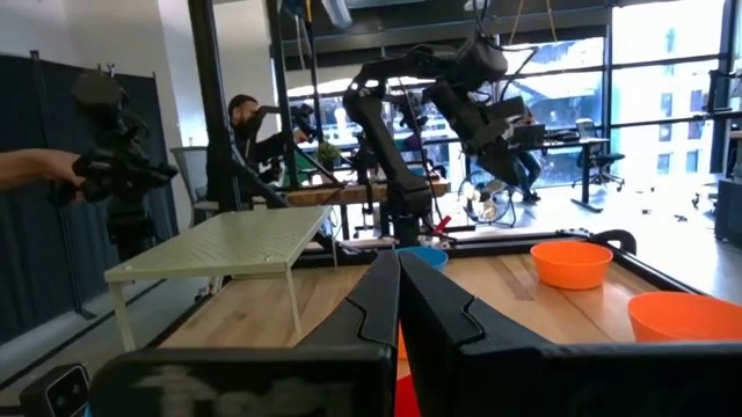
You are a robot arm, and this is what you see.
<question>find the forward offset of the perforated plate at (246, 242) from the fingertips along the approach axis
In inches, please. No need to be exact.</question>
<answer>14</answer>
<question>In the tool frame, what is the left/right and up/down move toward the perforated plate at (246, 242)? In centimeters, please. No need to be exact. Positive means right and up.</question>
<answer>[-17, -16]</answer>
